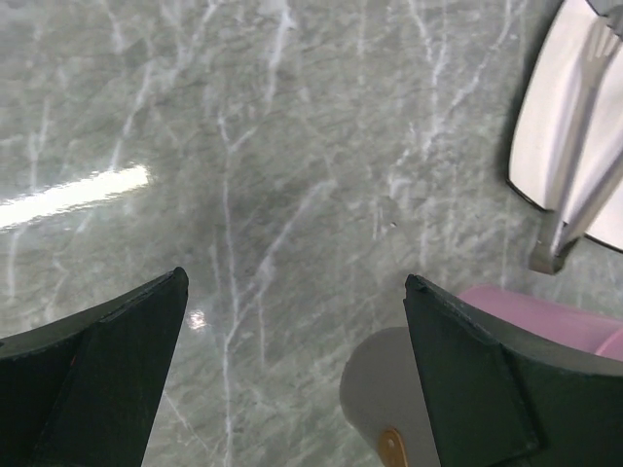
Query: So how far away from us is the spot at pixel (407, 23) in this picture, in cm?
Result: approx. 33.2 cm
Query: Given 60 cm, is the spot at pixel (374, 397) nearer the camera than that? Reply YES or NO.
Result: YES
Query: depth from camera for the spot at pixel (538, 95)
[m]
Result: approx. 0.375 m
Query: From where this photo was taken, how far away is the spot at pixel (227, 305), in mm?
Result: approx. 296 mm
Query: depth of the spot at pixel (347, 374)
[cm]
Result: approx. 33.9 cm
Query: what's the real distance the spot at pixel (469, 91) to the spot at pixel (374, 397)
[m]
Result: approx. 0.292 m
